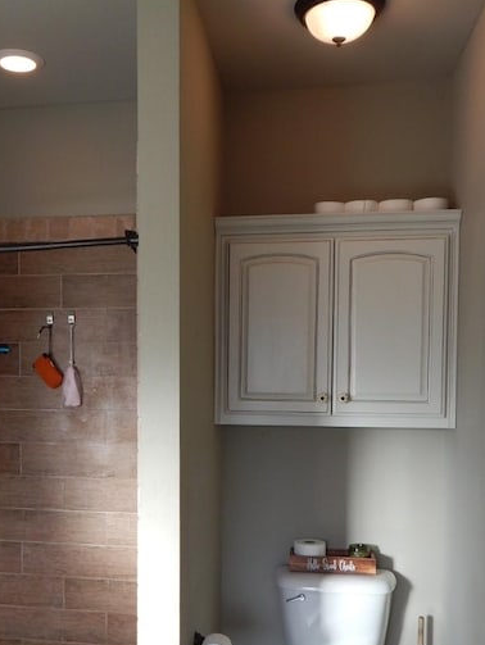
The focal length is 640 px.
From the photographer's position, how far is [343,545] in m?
2.56

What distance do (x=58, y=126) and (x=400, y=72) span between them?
1.40 meters

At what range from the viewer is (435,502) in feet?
8.35

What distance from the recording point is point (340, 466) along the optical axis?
259 cm

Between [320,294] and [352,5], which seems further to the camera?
[320,294]

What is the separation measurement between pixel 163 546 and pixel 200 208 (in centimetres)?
109

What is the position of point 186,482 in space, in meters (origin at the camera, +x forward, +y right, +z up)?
(1.80, -0.16, -0.46)

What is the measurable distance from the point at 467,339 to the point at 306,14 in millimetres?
1148

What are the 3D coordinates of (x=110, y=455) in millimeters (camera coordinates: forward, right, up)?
(2599, -552, -561)

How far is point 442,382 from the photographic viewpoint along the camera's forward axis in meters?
2.35

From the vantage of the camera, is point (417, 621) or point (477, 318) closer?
point (477, 318)

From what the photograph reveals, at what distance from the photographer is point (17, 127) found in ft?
9.19

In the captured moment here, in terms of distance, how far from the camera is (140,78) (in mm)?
1802

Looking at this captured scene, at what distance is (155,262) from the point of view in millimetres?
1746

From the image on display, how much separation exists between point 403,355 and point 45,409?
1467 mm

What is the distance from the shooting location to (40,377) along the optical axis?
2.64 meters

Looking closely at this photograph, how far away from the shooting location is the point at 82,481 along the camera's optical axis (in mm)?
2601

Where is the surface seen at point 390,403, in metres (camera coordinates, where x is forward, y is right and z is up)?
(2.36, 0.54, -0.30)

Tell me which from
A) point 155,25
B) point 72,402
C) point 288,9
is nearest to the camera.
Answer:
point 155,25

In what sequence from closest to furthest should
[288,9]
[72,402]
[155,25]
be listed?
1. [155,25]
2. [288,9]
3. [72,402]

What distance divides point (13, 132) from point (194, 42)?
113 cm

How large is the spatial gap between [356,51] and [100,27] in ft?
2.97
